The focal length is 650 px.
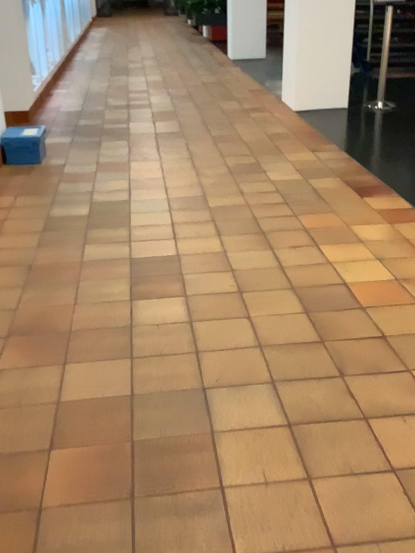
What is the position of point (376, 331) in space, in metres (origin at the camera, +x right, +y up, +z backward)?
(0.69, -0.22, -2.62)

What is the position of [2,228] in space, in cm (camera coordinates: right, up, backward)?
(-121, 28, -381)

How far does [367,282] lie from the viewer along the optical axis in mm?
3033

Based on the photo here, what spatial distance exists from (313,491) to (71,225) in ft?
8.13

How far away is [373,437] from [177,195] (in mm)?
2633

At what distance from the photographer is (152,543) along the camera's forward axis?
1679 mm

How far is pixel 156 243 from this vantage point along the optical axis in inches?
140

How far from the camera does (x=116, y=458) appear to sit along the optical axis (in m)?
1.98

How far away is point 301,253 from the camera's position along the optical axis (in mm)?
3391

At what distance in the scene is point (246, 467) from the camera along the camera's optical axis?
1.92 m

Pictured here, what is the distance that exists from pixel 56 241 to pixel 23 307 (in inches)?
31.6

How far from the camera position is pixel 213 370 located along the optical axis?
7.90ft

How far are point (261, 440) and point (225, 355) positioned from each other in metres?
0.52

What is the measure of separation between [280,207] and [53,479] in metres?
2.58

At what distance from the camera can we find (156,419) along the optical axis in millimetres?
2154

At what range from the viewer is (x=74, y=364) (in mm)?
2467

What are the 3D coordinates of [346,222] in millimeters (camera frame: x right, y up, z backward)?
(820, 318, -3795)
